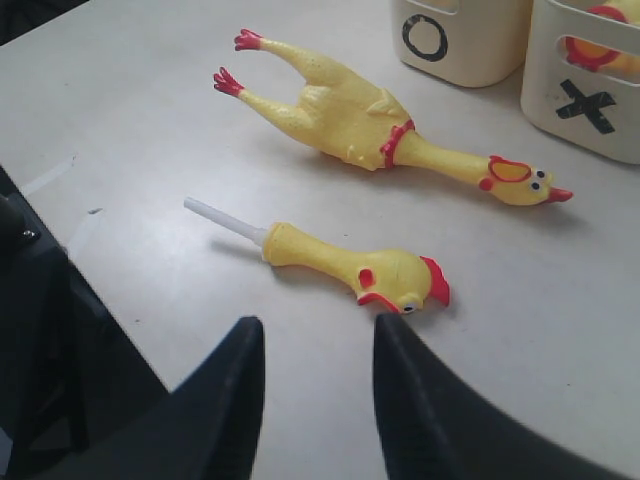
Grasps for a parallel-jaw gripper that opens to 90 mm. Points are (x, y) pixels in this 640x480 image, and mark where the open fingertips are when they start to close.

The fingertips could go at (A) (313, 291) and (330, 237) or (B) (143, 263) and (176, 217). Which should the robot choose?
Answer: A

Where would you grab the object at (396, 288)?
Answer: [[299, 285], [321, 233]]

